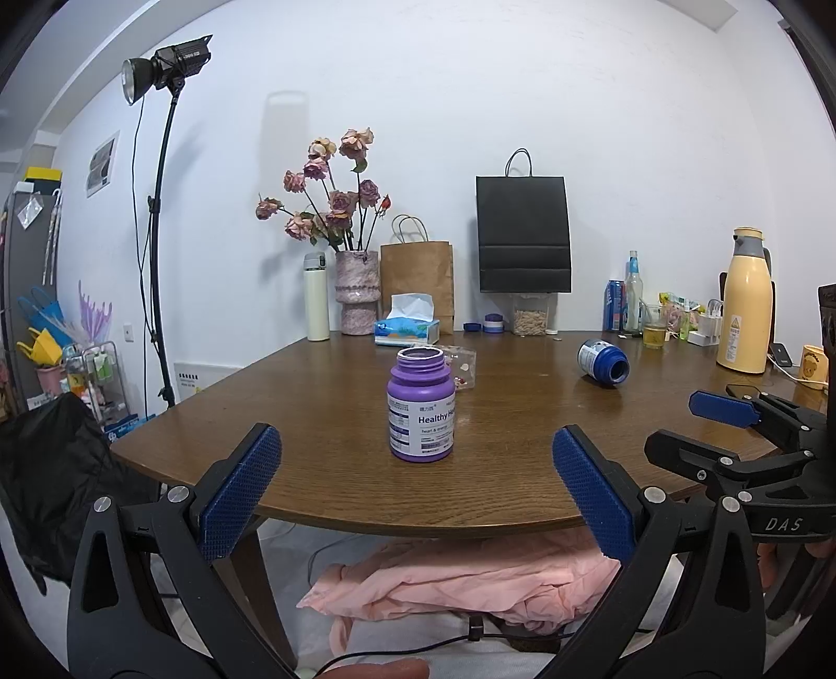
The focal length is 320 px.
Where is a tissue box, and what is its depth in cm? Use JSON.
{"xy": [406, 325], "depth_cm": 74.4}
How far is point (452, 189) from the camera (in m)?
0.907
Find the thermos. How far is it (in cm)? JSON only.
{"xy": [316, 296], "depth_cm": 81.6}
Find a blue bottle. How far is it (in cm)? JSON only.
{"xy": [603, 362], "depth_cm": 43.1}
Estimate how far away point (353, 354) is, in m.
0.688
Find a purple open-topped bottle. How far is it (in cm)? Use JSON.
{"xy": [420, 407], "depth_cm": 26.9}
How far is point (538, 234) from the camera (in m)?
0.781
